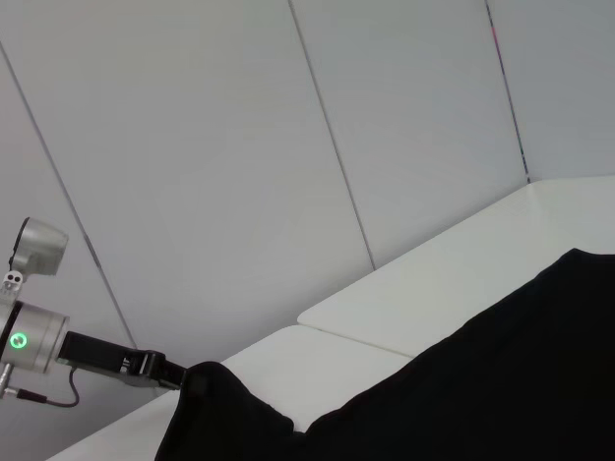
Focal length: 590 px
what depth is point (486, 311) at
roughly 667 millimetres
Compare point (178, 201) with point (292, 434): which one is closer to the camera?
point (292, 434)
Which is at a greater distance from the camera, point (326, 321) or point (418, 219)?
point (418, 219)
Camera distance of point (380, 271)?
roughly 930 millimetres
What distance is there between point (178, 201) and point (76, 259)?
roughly 146 millimetres
is point (76, 259) closer than 1100 millimetres to the camera
yep
How far is point (380, 271) located from point (326, 321)?
roughly 161 millimetres
